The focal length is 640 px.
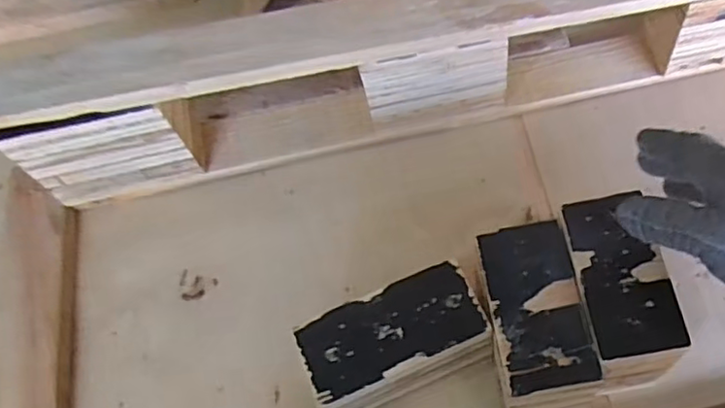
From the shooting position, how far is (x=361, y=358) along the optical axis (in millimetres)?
406

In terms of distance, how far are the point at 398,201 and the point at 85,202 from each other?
10.57 inches

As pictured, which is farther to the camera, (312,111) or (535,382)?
(312,111)

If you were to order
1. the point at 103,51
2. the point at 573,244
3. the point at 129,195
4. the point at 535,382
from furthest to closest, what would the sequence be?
the point at 129,195
the point at 103,51
the point at 573,244
the point at 535,382

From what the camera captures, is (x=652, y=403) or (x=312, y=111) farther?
(x=312, y=111)

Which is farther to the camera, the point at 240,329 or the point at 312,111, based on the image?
the point at 312,111

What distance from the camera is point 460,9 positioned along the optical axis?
0.495 m

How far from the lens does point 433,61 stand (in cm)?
50.7

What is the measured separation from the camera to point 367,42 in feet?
1.647

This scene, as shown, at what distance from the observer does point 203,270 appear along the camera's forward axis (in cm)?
56.3

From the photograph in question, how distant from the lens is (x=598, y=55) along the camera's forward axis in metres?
0.577

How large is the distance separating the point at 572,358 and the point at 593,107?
0.277m

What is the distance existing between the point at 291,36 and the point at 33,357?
31.2 cm

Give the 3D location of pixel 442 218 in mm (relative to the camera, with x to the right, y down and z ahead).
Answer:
(70, 13, 548)

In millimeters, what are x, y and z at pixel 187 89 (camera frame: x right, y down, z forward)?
(-123, -82, 513)

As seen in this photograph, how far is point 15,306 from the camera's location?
0.557m

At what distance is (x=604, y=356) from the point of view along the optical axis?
37.2 centimetres

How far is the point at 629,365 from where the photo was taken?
1.262 feet

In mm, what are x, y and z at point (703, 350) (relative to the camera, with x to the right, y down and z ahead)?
(262, 112, 447)

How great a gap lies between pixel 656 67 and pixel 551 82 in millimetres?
99

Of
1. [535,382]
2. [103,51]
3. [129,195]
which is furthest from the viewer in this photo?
[129,195]

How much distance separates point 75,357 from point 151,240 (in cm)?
10.9

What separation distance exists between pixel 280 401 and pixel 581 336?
236 mm
